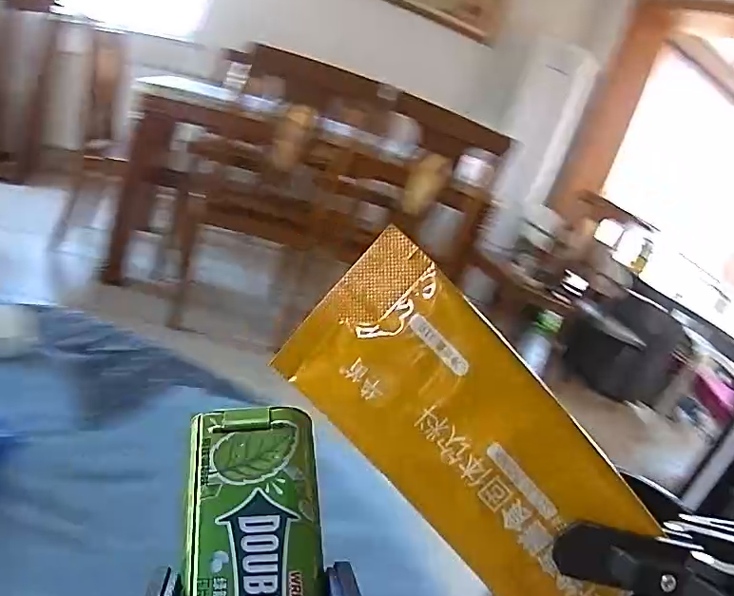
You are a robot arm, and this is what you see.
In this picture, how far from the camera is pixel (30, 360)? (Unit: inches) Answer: ~12.3 in
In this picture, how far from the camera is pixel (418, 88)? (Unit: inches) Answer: ~147.5 in
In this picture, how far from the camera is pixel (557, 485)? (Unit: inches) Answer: ~6.3 in
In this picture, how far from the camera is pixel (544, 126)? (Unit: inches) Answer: ~143.3 in
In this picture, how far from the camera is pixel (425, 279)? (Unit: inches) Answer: ~6.9 in
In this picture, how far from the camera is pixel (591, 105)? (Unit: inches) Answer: ~147.4 in
